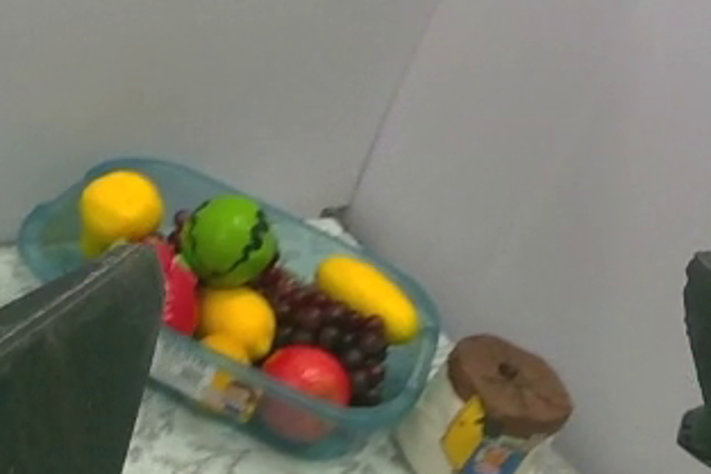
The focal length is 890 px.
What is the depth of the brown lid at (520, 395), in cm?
75.9
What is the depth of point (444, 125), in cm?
105.5
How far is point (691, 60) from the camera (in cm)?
84.2
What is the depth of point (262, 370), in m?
0.75
